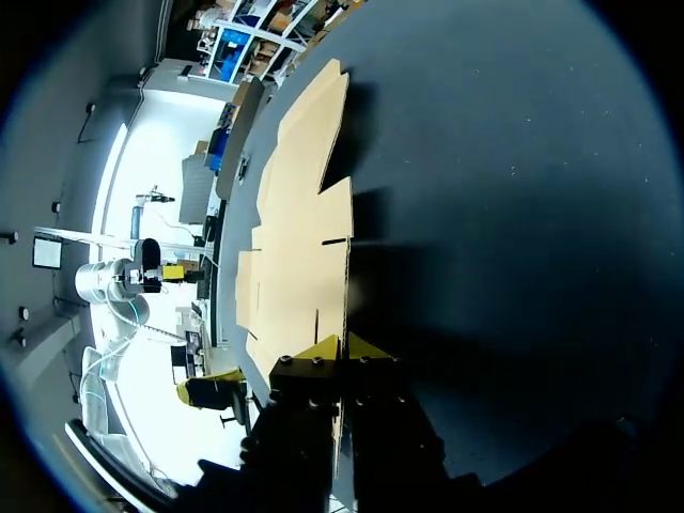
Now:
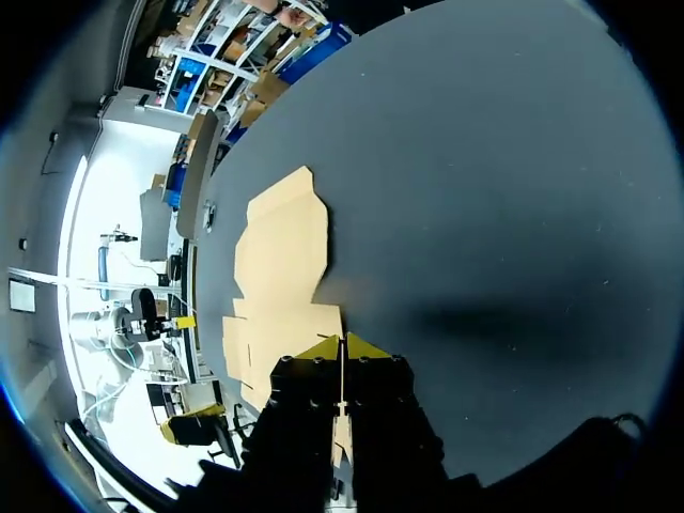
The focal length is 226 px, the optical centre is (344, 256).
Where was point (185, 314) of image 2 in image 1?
[215, 275]
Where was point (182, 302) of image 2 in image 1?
[212, 264]
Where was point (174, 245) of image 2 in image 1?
[213, 208]
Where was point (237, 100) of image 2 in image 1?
[285, 71]
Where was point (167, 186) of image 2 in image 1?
[209, 150]
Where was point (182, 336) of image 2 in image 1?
[209, 297]
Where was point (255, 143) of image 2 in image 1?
[294, 84]
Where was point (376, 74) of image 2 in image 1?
out of view
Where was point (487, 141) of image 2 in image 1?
out of view
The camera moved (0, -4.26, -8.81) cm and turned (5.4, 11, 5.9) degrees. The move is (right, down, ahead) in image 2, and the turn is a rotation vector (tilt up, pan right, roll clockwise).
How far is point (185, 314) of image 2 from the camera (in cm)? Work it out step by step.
In image 1: (215, 275)
Lens distortion: too large to triangulate
Estimated depth ~ 113.9 cm
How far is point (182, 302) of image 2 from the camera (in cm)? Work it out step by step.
In image 1: (212, 264)
Lens distortion: too large to triangulate
Estimated depth ~ 113.5 cm
